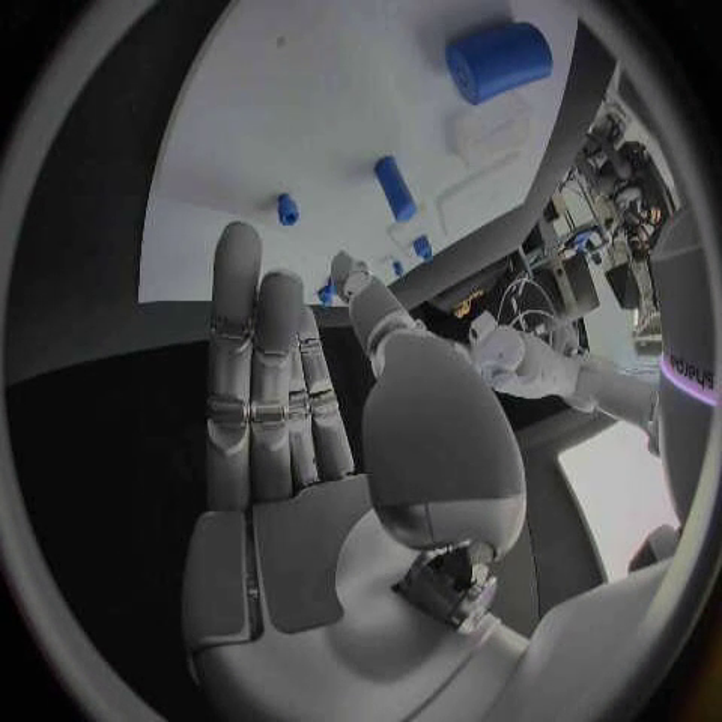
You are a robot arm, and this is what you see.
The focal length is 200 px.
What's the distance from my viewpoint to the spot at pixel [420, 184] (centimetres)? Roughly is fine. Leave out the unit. 16
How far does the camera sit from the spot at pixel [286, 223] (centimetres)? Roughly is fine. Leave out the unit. 12
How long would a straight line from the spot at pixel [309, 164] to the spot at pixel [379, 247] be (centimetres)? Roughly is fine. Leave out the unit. 16
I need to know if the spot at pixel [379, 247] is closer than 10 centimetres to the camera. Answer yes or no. no
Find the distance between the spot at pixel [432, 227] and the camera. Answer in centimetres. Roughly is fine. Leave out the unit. 25
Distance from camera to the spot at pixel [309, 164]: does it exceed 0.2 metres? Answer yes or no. no
